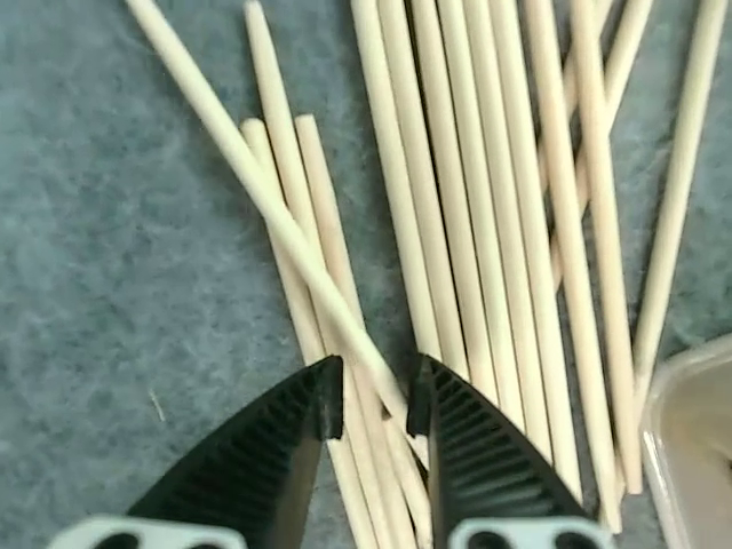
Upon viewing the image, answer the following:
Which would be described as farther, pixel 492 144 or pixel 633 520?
pixel 633 520

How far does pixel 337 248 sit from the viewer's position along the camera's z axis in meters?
0.12

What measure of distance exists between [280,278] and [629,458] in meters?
0.10

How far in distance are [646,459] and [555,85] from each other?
0.10m

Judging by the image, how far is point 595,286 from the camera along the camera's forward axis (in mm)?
133

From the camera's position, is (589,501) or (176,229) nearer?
(176,229)

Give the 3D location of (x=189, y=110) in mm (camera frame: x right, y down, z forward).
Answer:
(-43, -38, 118)

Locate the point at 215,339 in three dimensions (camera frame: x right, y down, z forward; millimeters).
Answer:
(-40, 16, 127)

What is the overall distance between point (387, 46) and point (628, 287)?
0.09m

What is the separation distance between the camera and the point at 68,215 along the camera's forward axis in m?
0.12

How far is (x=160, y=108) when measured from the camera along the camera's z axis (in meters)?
0.12

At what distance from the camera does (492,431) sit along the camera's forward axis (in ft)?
0.32

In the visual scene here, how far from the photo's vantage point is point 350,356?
12.9cm

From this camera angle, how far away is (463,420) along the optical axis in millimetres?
101

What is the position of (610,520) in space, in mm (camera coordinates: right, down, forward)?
(64, 68, 143)

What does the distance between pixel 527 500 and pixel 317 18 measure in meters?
0.11

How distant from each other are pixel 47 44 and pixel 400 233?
3.50 inches

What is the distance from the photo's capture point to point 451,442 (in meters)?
0.10

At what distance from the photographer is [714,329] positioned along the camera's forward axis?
14.0cm

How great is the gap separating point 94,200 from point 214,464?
0.07m

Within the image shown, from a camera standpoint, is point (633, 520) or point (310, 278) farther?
point (633, 520)
